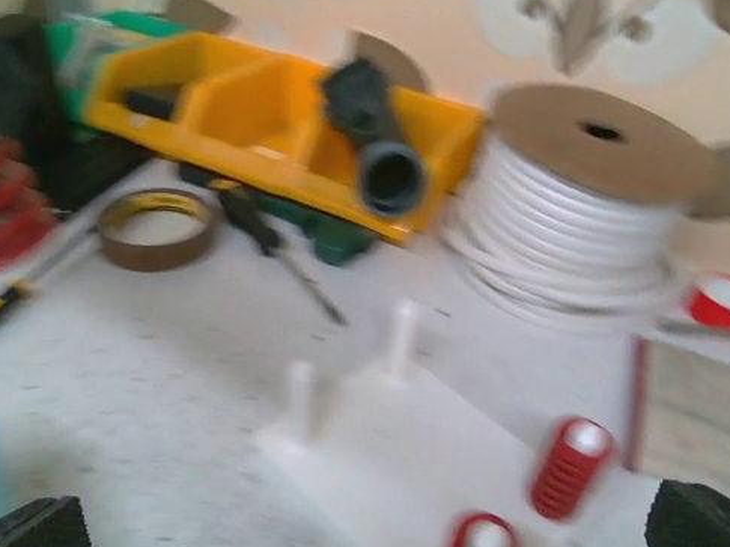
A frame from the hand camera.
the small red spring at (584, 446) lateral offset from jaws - Right: 0.11 metres
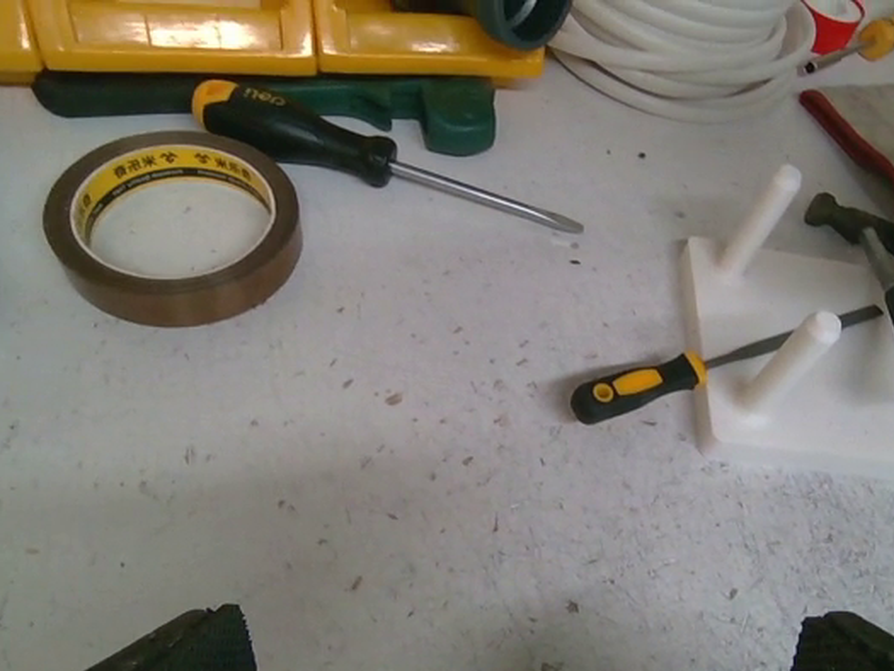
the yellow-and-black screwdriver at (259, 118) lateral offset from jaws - Left: 0.13 metres
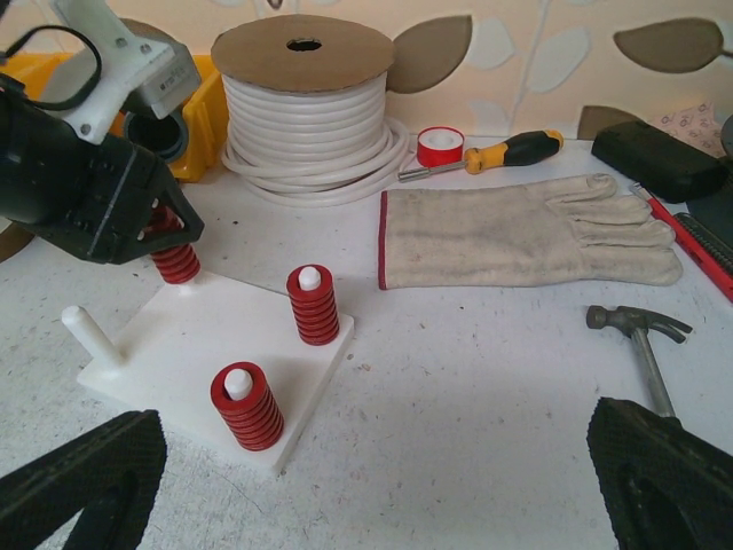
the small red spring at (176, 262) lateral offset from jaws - Left: 0.14 metres
